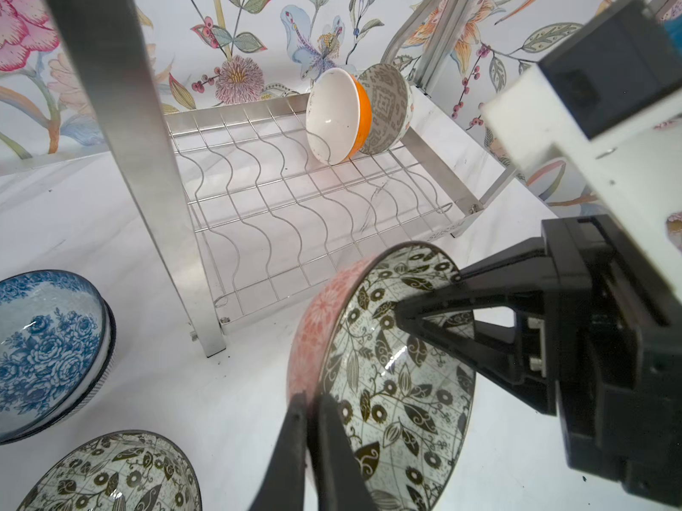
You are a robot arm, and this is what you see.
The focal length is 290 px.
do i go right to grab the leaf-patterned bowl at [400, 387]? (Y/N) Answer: Y
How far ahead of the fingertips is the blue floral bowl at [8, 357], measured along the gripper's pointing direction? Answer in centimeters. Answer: 11.1 cm
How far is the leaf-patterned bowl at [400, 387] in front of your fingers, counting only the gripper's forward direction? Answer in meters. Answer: 0.046 m
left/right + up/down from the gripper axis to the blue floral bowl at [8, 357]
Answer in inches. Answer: left 9.9 in, down 3.7 in
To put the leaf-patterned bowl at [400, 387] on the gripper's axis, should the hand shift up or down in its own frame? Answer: down
